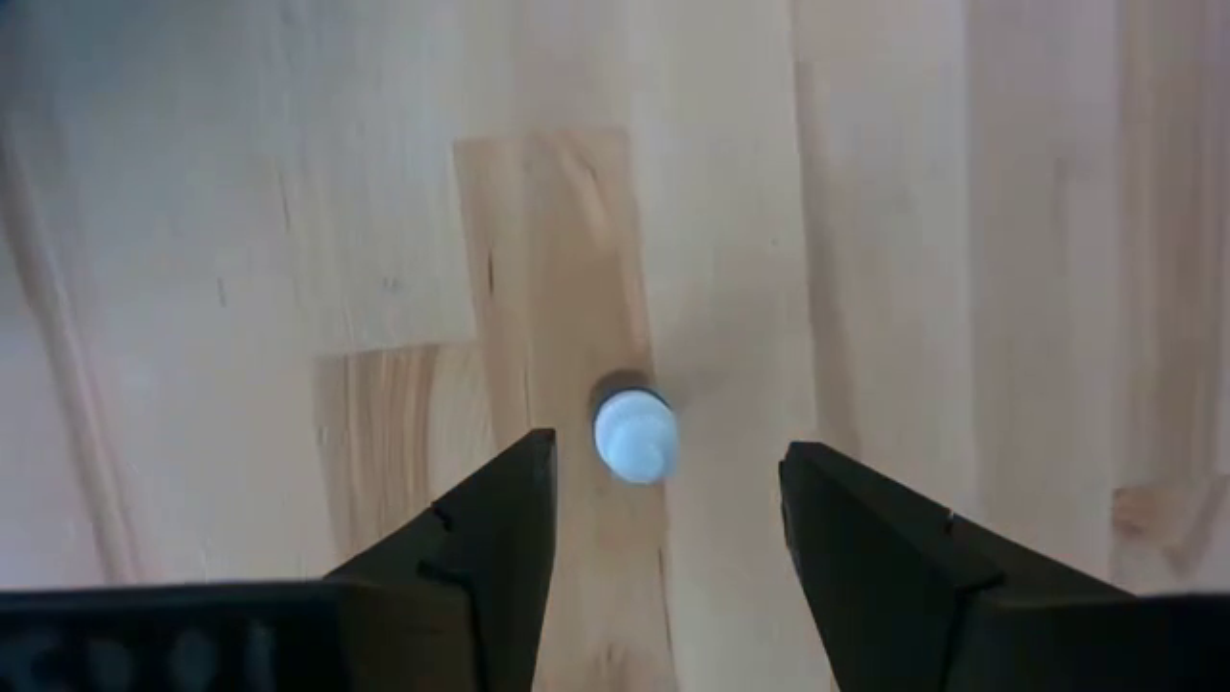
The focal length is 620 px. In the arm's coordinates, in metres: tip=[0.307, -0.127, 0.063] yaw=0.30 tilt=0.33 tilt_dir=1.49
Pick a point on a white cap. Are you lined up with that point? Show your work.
White cap: pixel (635, 421)
Going straight down, the gripper lands at: (664, 448)
Gap right in the picture ≈ -0.005 m
Gap up in the picture ≈ 0.005 m
Picture right, in the arm's axes = (cos(yaw), sin(yaw)) = (cos(0.30), sin(0.30)) = (0.955, 0.296)
Picture up, in the arm's axes = (-sin(yaw), cos(yaw)) = (-0.296, 0.955)
Move = gap right × picture right + gap up × picture up = -0.005 × (0.955, 0.296) + 0.005 × (-0.296, 0.955) = (-0.006, 0.003) m
Target = tip + move = (0.307, -0.127) + (-0.006, 0.003) = (0.301, -0.124) m
Length of the move = √((-0.006)² + 0.003²) = 0.007 m
Lined up (within 0.02 m)? 0.007 < 0.02, so yes
